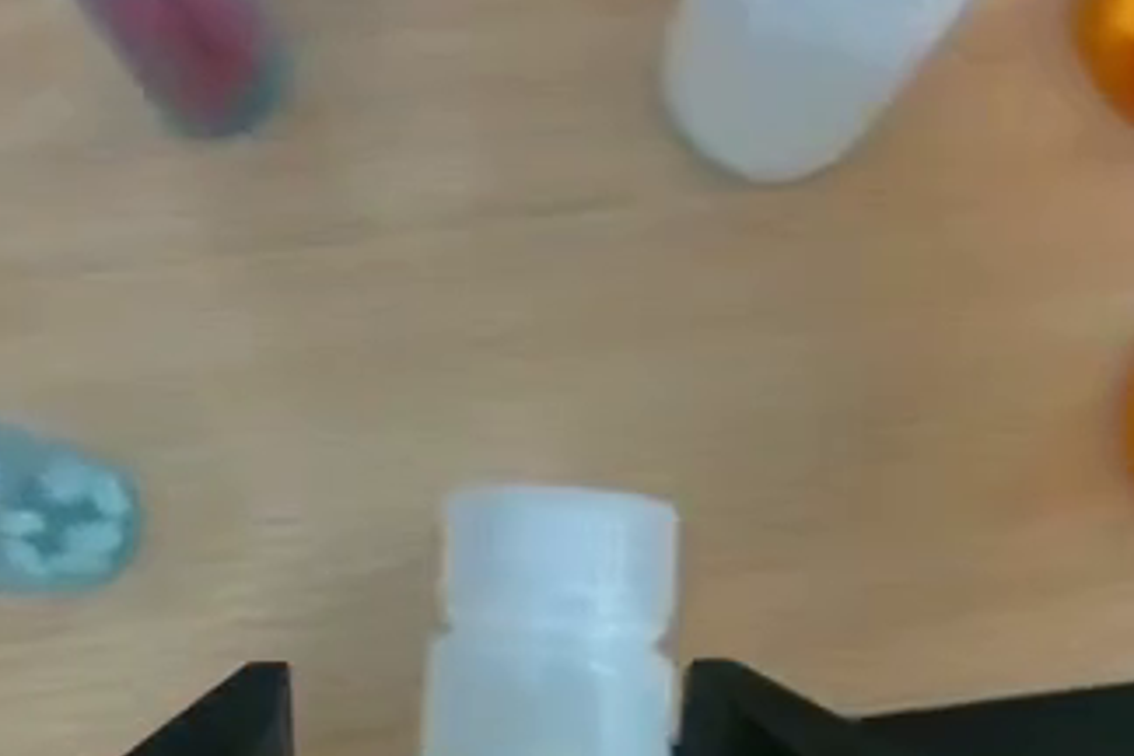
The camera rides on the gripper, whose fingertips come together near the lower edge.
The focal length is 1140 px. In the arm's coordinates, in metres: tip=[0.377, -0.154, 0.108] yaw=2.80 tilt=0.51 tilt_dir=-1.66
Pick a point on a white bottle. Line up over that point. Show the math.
White bottle: pixel (544, 729)
Spot straight below the gripper: (524, 717)
Offset right in the image ≈ 0.003 m
Offset up in the image ≈ -0.001 m
Image right, in the arm's axes = (cos(yaw), sin(yaw)) = (cos(2.80), sin(2.80)) = (-0.942, 0.335)
Image up, in the arm's axes = (-sin(yaw), cos(yaw)) = (-0.335, -0.942)
Move = offset right × image right + offset up × image up = 0.003 × (-0.942, 0.335) + (-0.001) × (-0.335, -0.942) = (-0.002, 0.002) m
New position = tip + move = (0.377, -0.154) + (-0.002, 0.002) = (0.375, -0.152) m
Distance to move = √((-0.002)² + 0.002²) = 0.003 m
Lined up already (within 0.02 m)? 0.003 < 0.02, so yes
